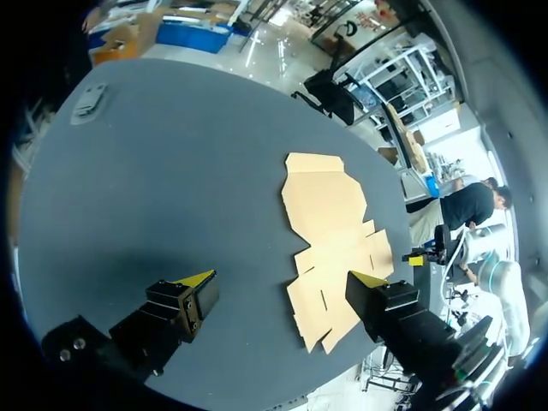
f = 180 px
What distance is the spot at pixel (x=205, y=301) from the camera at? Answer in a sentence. The spot at pixel (x=205, y=301) sits about 8.7 cm away.
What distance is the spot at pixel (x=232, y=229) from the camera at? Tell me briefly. Roughly 24.7 cm from the viewpoint.
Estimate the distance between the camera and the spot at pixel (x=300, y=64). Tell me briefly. 210.8 cm, roughly.
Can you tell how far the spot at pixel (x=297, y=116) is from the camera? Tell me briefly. Close to 40.2 cm.
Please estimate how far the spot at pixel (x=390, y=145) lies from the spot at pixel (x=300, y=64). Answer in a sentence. The distance is about 240.2 cm.
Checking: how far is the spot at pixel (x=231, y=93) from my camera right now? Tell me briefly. About 30.9 cm from the camera.
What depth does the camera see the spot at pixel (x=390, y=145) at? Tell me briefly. About 311.2 cm from the camera.
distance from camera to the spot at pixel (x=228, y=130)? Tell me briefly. 28.3 cm, roughly.
